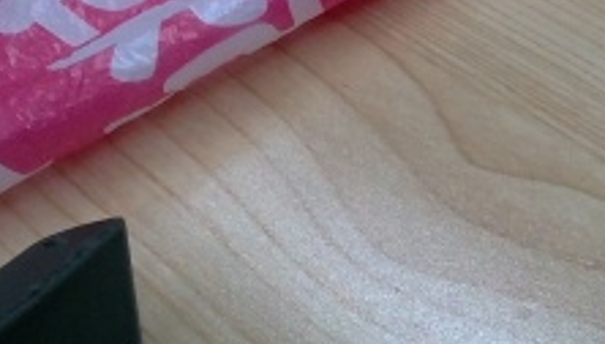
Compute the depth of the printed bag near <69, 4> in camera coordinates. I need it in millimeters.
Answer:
132
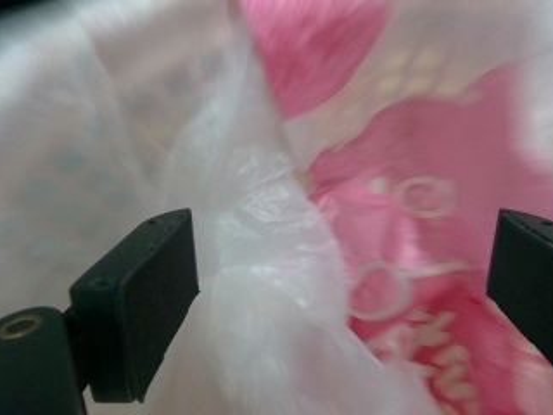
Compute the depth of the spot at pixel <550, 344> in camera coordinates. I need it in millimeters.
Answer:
72
